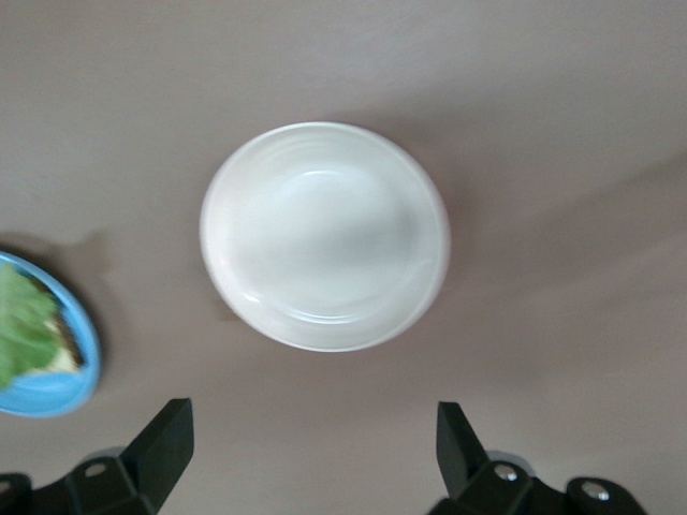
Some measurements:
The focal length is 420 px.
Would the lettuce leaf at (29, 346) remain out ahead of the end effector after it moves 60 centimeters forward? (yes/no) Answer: No
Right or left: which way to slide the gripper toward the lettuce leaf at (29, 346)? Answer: Left
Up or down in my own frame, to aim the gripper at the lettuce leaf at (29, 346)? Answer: Down
